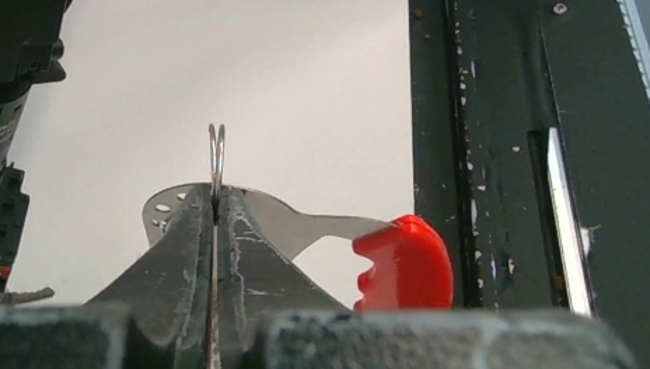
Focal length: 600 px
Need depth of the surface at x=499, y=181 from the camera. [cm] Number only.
41.7
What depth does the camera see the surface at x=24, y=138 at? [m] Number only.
0.456
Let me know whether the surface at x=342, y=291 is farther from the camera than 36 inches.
No
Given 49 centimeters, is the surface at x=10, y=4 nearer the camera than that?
Yes
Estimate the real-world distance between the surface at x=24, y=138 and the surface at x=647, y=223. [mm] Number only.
441
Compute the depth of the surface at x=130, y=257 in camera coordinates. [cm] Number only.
40.4
